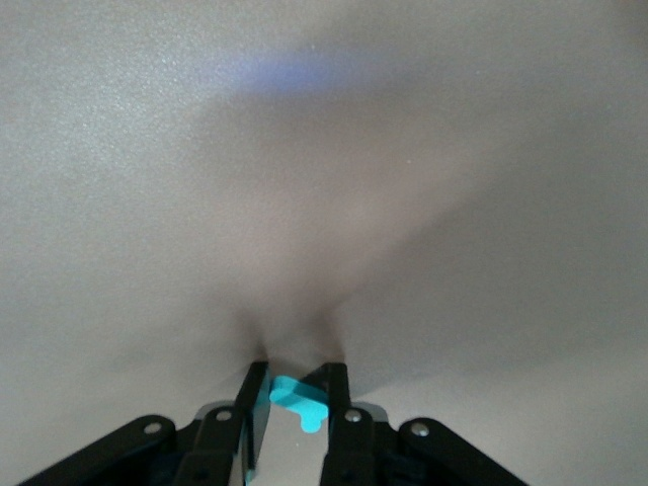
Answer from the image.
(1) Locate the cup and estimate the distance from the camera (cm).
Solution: I can't find the cup in this picture.
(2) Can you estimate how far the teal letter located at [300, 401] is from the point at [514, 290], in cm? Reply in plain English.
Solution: It comes to 9.2 cm.
